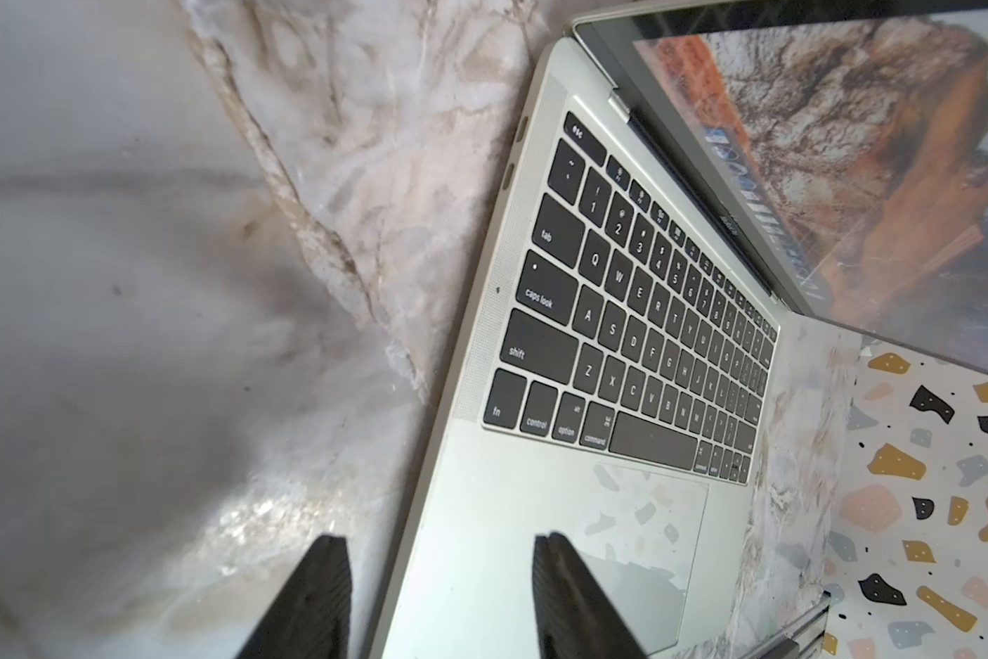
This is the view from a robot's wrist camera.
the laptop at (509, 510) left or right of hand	Right
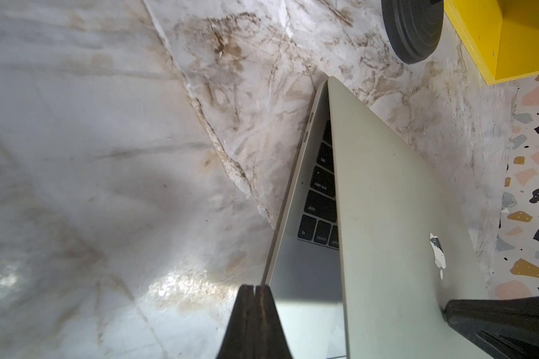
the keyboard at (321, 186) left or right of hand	Right
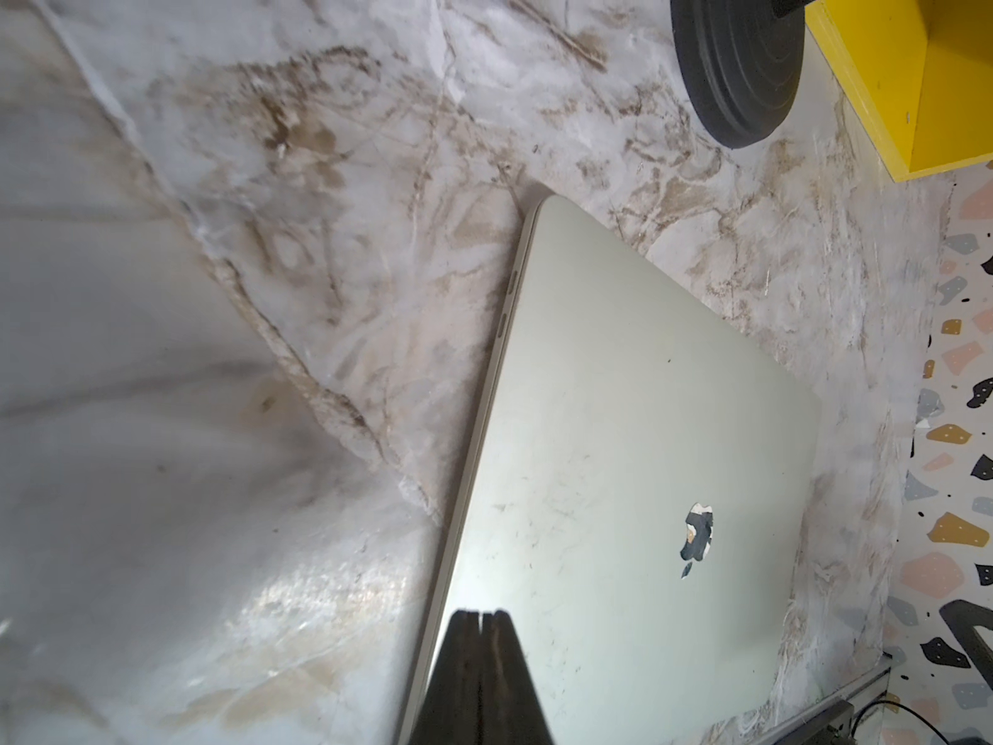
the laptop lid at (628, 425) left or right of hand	Right
